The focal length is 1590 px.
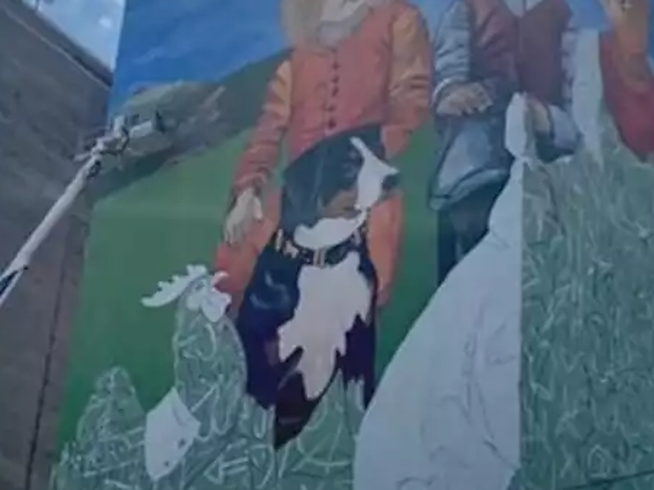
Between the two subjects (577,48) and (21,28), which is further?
(21,28)

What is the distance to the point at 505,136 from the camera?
28.7m

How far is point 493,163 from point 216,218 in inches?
260

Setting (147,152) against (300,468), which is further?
(147,152)

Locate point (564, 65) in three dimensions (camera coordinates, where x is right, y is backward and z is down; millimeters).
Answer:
(4427, -30617, -3375)

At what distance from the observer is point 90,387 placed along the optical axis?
32821mm

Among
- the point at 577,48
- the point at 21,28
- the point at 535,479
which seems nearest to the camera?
the point at 535,479

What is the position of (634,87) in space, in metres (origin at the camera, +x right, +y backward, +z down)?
(6.16, -33.16, -3.20)

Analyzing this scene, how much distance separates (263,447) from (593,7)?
35.9ft

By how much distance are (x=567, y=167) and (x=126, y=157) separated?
34.0ft

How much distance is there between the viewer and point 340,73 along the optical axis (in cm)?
3184

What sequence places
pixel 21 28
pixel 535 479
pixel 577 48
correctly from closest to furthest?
pixel 535 479
pixel 577 48
pixel 21 28

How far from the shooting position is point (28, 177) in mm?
38997

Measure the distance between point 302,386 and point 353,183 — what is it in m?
3.98

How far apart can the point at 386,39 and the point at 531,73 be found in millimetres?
3265

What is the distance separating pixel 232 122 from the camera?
33.5m

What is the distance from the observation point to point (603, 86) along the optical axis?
3185cm

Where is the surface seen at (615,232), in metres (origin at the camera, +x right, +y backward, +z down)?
(5.37, -30.86, -0.25)

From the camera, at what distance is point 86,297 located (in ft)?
112

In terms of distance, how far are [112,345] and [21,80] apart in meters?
9.97

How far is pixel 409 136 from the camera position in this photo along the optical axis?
29.7 meters

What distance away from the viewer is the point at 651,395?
30.4 m

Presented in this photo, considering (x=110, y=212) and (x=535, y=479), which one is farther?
(x=110, y=212)
